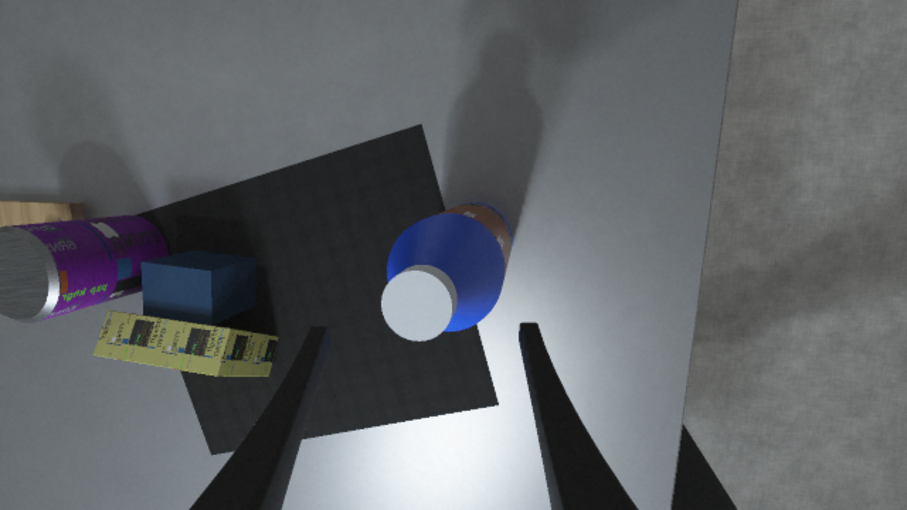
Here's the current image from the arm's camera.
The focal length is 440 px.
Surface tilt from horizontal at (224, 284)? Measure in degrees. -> 90 deg
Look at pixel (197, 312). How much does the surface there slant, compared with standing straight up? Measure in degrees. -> 90 deg
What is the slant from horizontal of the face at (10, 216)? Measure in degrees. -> 0 deg
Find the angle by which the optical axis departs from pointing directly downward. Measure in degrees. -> 14 deg
